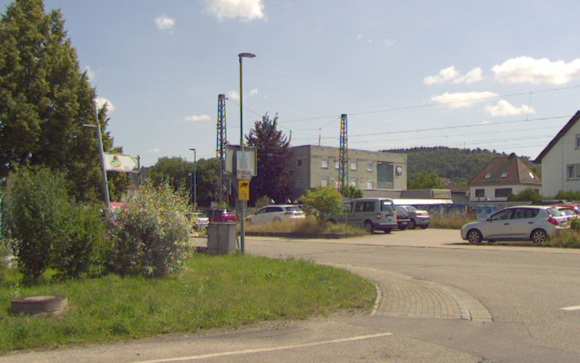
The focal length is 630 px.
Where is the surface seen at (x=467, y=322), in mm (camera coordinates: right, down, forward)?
(2529, 1944, 9043)

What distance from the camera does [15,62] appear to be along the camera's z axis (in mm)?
27695

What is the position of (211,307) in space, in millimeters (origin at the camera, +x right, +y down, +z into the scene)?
(-1183, 1818, 9403)

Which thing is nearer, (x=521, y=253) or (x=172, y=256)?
(x=172, y=256)

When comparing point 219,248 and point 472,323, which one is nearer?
point 472,323

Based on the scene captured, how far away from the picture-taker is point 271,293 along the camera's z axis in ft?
35.9

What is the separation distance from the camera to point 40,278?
13.1 meters

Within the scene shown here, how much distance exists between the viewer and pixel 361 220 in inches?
1306

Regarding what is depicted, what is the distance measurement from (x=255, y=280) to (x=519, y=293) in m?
5.14

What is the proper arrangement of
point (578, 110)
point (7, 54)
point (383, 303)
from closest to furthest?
1. point (383, 303)
2. point (7, 54)
3. point (578, 110)

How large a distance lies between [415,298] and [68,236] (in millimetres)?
7528

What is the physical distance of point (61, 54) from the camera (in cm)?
2898

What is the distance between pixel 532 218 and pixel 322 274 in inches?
534

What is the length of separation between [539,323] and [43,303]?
22.9ft

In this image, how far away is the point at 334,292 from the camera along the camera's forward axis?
11.6 m

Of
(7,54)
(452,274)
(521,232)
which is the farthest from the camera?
(7,54)

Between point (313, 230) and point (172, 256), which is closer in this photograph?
point (172, 256)

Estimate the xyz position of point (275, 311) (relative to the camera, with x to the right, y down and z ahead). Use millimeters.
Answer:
(-235, 1946, 9759)

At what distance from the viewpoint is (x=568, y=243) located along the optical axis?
22701 millimetres

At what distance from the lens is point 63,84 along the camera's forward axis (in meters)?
28.3

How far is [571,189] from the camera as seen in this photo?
174ft

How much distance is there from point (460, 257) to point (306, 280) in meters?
8.01

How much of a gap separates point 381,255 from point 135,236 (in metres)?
8.78
